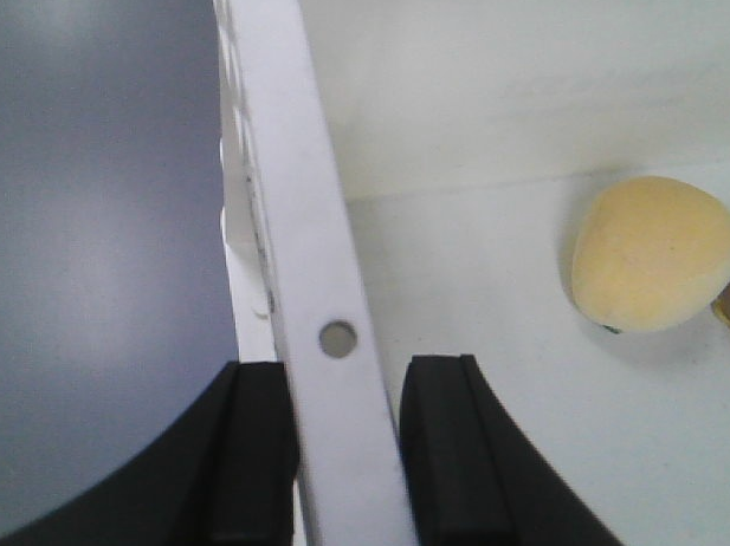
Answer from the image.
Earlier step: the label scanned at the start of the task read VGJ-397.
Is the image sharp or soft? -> Soft and slightly blurry
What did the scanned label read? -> The scanned label read VGJ-397.
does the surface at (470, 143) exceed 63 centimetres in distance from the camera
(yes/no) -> no
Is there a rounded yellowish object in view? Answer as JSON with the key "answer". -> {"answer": "yes"}
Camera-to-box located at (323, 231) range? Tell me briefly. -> 9.7 centimetres.
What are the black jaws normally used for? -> Gripping objects
